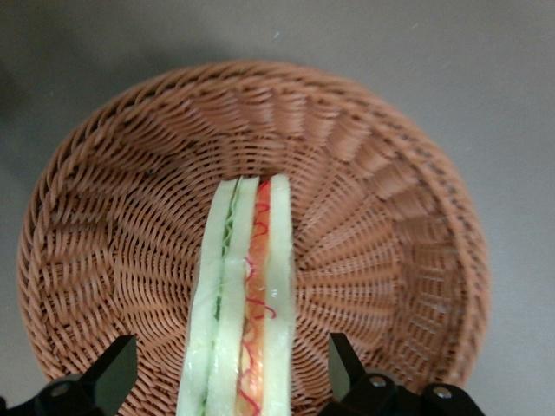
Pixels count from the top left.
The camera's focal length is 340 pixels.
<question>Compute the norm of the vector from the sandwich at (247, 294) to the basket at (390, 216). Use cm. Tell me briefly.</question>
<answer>I'd say 11.8 cm.</answer>
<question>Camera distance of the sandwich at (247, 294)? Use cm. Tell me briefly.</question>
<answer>I'd estimate 17.2 cm.</answer>
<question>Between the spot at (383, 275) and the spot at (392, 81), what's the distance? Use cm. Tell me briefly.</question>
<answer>I'd say 13.8 cm.</answer>
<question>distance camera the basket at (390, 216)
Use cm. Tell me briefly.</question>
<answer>About 23.3 cm from the camera.</answer>
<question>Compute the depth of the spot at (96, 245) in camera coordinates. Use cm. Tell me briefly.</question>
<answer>Looks like 24.1 cm.</answer>
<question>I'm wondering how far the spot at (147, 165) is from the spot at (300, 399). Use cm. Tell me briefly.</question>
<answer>Around 21.5 cm.</answer>
